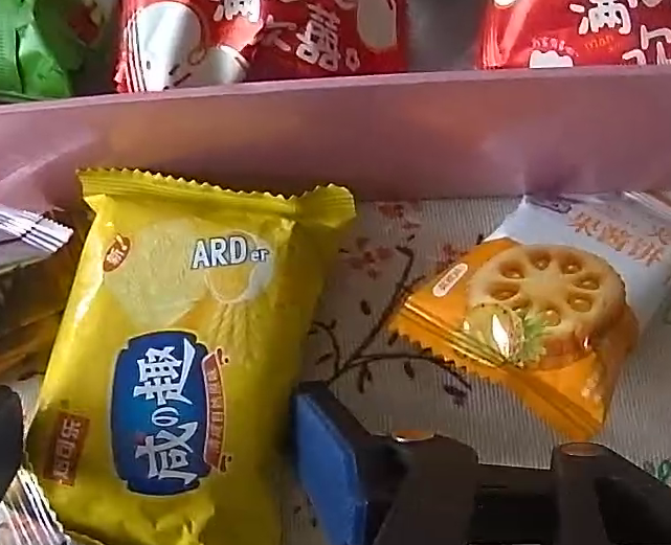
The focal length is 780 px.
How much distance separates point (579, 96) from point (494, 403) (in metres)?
0.066

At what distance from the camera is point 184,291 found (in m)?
0.159

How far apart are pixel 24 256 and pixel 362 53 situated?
0.313 ft

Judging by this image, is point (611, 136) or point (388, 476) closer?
point (388, 476)

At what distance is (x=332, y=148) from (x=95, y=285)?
5.9 cm

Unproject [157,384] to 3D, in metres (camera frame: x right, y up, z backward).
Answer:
(-0.035, -0.023, -0.153)

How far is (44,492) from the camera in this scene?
14.9cm

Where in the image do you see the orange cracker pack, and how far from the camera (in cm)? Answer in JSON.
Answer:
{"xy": [544, 309], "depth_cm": 15.6}

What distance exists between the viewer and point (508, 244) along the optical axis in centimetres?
17.0

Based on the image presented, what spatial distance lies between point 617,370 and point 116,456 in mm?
102

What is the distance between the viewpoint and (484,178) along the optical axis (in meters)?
0.180

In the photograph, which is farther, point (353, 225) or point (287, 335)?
point (353, 225)

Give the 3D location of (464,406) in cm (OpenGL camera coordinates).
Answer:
(2.9, -2.9, -16.7)

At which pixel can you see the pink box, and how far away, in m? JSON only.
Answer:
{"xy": [366, 141], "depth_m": 0.167}

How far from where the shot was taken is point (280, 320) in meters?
0.160

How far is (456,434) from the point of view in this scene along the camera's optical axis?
165 millimetres

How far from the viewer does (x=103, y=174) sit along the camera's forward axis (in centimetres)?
17.3

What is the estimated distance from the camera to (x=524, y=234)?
172 mm
